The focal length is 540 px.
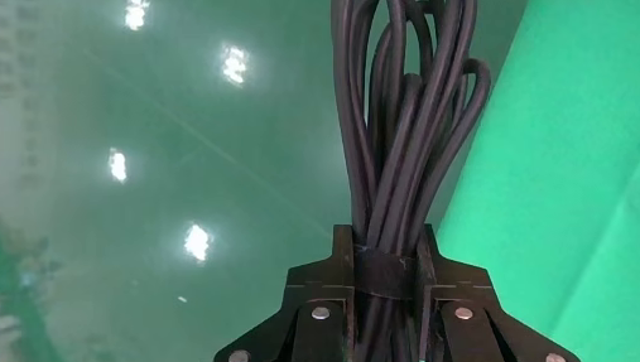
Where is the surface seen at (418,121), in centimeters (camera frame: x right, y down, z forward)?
(2.7, -1.6, 14.6)

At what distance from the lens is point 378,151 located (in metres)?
0.156

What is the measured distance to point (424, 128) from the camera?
14.4cm

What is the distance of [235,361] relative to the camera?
0.339ft

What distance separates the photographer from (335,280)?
13.3 centimetres

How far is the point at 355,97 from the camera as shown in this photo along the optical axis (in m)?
0.152

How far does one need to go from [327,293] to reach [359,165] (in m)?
0.042

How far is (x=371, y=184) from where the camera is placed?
0.504 feet

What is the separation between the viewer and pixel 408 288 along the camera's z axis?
0.150 metres

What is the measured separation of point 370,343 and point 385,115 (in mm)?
65

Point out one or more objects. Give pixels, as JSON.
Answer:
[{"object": "data cable", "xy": [400, 112]}]

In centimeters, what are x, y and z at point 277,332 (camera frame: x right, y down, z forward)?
(-0.9, 3.3, 11.3)

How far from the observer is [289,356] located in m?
0.112

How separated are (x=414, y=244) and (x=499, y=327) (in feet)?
0.140
